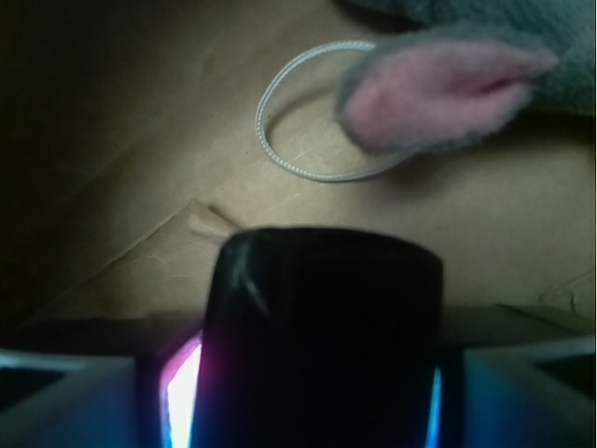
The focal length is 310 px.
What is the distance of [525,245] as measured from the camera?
64mm

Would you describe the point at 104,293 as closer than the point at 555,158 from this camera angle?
No

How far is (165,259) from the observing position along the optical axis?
0.276ft

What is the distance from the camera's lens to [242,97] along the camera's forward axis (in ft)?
0.26

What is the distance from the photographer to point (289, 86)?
0.249ft

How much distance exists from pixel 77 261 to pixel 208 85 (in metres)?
0.07

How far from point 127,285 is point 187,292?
20 mm

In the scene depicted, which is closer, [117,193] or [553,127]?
[553,127]

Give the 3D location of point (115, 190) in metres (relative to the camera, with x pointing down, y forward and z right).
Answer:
(-0.011, 0.087, -0.049)

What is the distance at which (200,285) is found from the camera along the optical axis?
81 millimetres

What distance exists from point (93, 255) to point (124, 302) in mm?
17

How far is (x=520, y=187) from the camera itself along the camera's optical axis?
0.06 m

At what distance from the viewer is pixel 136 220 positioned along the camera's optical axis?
0.283 feet

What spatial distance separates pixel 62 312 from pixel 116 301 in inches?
0.86

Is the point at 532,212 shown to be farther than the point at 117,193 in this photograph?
No

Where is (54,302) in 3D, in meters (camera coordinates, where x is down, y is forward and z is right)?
(0.024, 0.093, -0.073)

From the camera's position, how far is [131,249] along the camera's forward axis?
3.42 inches

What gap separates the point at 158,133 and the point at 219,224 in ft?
0.10

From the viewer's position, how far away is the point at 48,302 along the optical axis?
93mm

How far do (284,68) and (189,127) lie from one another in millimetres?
29

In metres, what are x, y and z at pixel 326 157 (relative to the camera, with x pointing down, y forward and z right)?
(-0.017, 0.074, 0.010)
